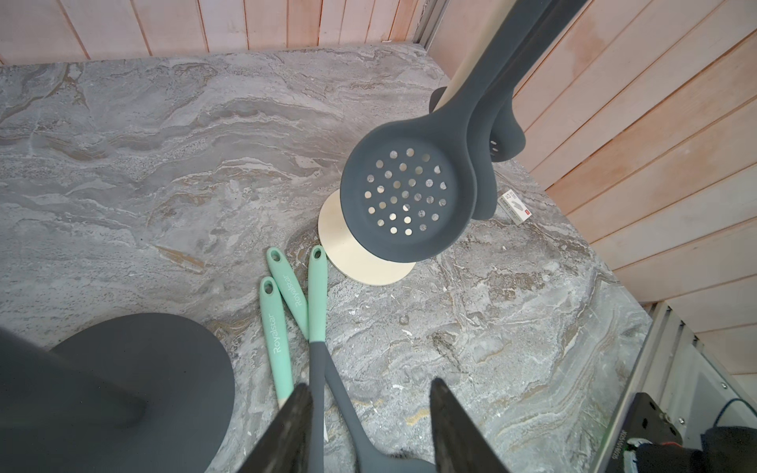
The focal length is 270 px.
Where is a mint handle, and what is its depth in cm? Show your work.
Pixel: (280, 267)
Endpoints: (270, 247), (308, 326)
Span in the image = √((308 - 270)² + (326 - 247)²) = 88 px
True span ≈ 9.1 cm
Depth = focal length · true span / span in the image = 270 · 9.1 / 88 = 27.9 cm
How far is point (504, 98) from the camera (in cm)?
17.3
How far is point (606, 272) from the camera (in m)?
0.477
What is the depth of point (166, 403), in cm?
21.2
